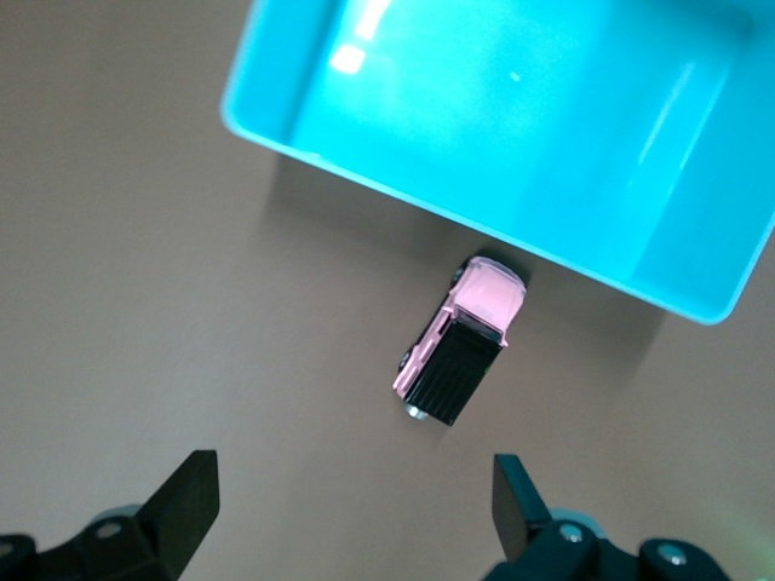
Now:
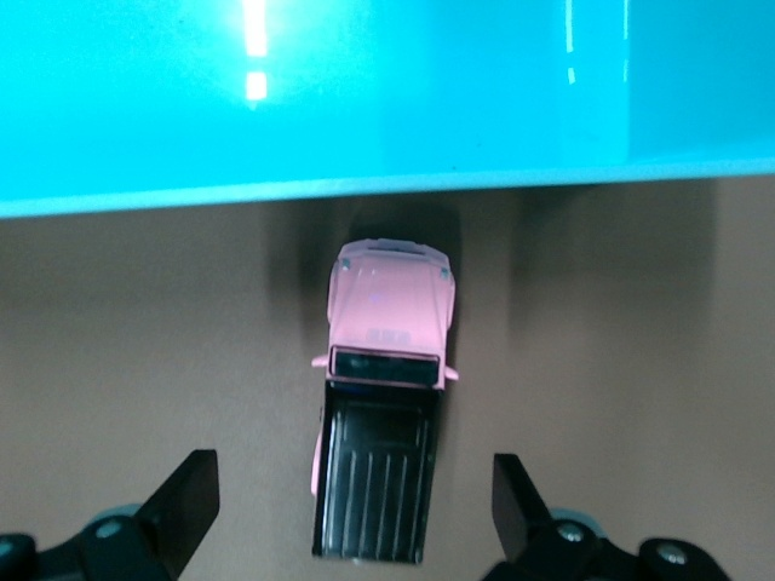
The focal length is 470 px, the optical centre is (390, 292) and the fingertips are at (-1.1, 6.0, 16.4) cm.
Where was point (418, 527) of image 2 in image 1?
[458, 409]
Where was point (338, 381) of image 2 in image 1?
[458, 322]
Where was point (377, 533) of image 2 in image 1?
[439, 403]
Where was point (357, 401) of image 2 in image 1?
[462, 334]
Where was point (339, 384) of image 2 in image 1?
[458, 323]
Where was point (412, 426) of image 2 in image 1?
[481, 357]
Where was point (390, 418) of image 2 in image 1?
[472, 349]
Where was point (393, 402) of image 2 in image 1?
[478, 343]
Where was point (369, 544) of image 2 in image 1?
[433, 406]
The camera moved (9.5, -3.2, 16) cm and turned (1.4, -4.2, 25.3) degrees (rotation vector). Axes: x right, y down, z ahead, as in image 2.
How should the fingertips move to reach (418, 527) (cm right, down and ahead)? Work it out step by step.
In image 1: (458, 409)
Lens distortion: small
Without the rotation = (458, 409) rotated by (-1.4, 4.2, -25.3) degrees = (540, 374)
Parallax in y = 374 − 527 = -153 px
Pixels from centre = 374 − 292 = 82 px
Depth = (focal length × move down − pixels from centre × move ahead) ÷ parallax = (470 × (-3.2) − 82 × 16) ÷ (-153) = (-1504 − 1312) ÷ (-153) = -2816 ÷ (-153) = 18.4 cm
Right of the camera = (x − centre x) × depth ÷ focal length = (418 − 390) × 18.4 ÷ 470 = 1.1 cm
Down from the camera = (y − centre y) × depth ÷ focal length = (527 − 292) × 18.4 ÷ 470 = 9.2 cm
From the fingertips = (right, down, depth) − fingertips = (1.1, 9.2, 18.4) − (-1.1, 6.0, 16.4) = (2.2, 3.2, 2.0) cm
Between the fingers? no
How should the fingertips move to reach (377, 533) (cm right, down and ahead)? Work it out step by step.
In image 1: (439, 403)
Lens distortion: small
Without the rotation = (439, 403) rotated by (-1.4, 4.2, -25.3) degrees = (520, 377)
Parallax in y = 377 − 533 = -156 px
Pixels from centre = 377 − 292 = 85 px
Depth = (focal length × move down − pixels from centre × move ahead) ÷ parallax = (470 × (-3.2) − 85 × 16) ÷ (-156) = (-1504 − 1360) ÷ (-156) = -2864 ÷ (-156) = 18.4 cm
Right of the camera = (x − centre x) × depth ÷ focal length = (377 − 390) × 18.4 ÷ 470 = -0.5 cm
Down from the camera = (y − centre y) × depth ÷ focal length = (533 − 292) × 18.4 ÷ 470 = 9.4 cm
From the fingertips = (right, down, depth) − fingertips = (-0.5, 9.4, 18.4) − (-1.1, 6.0, 16.4) = (0.6, 3.4, 2.0) cm
Between the fingers? no
